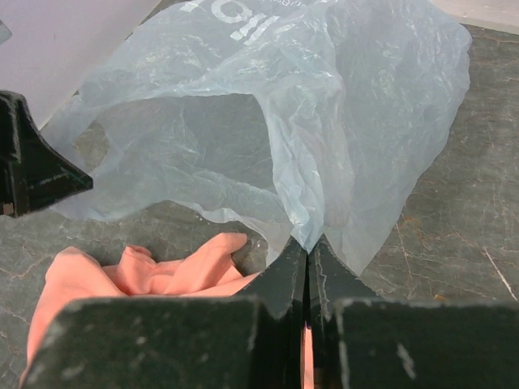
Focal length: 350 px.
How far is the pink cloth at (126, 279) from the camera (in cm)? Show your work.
Physical size ~ 23.6 cm
Opposite edges: (35, 312), (246, 237)
Size in pixels = sqrt((246 - 35)**2 + (312 - 237)**2) = 224 px
Depth = focal length * physical size / size in pixels = 350 * 23.6 / 224 = 36.9 cm
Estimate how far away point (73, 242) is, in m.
0.474
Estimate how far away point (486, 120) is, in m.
0.407
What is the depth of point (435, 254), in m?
0.355
